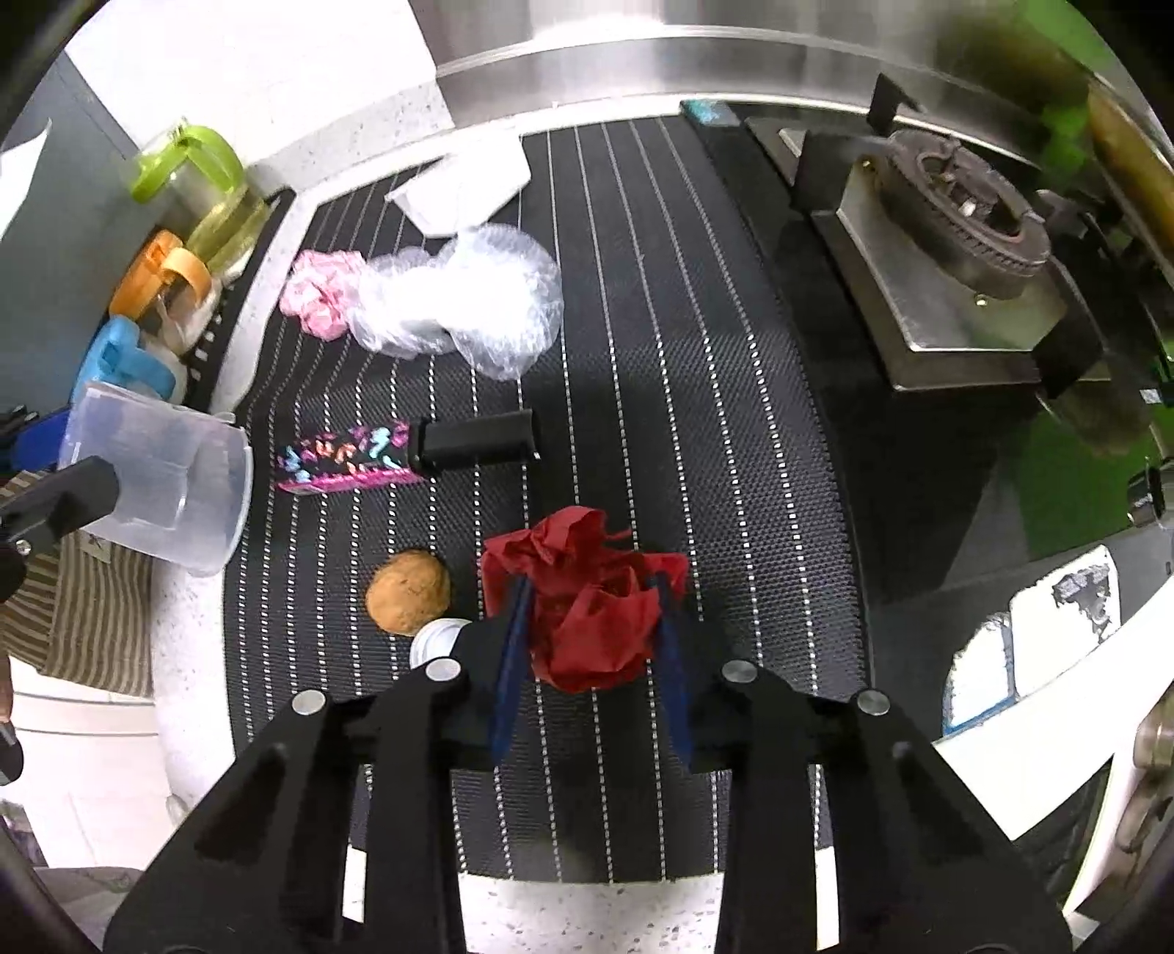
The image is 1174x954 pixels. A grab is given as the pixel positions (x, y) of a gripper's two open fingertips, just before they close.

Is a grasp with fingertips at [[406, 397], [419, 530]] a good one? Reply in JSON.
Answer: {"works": true}

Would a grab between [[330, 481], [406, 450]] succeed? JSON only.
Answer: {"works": false, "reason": "too_narrow"}

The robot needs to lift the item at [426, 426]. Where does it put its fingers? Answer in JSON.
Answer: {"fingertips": [[398, 511], [402, 415]]}

